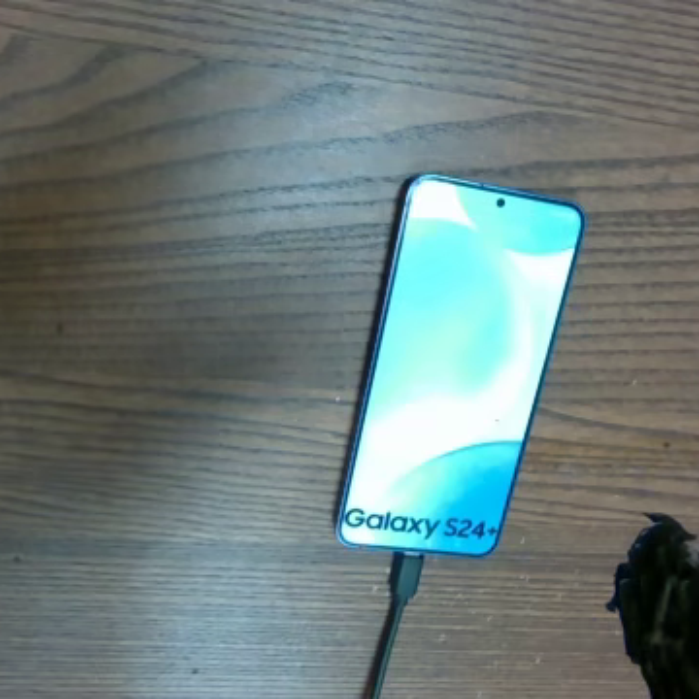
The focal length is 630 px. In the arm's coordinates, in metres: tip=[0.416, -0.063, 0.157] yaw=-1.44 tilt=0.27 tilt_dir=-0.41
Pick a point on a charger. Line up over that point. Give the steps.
Charger: at (399, 602)
Where the gripper would land: (222, 346)
Offset right in the picture ≈ 0.079 m
Offset up in the picture ≈ -0.121 m
Picture right, in the arm's axes = (cos(yaw), sin(yaw)) = (cos(-1.44), sin(-1.44)) = (0.130, -0.991)
Picture up, in the arm's axes = (-sin(yaw), cos(yaw)) = (0.991, 0.130)
Move = offset right * picture right + offset up * picture up = 0.079 * (0.130, -0.991) + (-0.121) * (0.991, 0.130) = (-0.110, -0.094) m
Target = tip + move = (0.416, -0.063) + (-0.110, -0.094) = (0.306, -0.157) m
Length of the move = sqrt((-0.110)^2 + (-0.094)^2) = 0.145 m
Already lined up (within 0.02 m)? 0.145 >= 0.02, so no
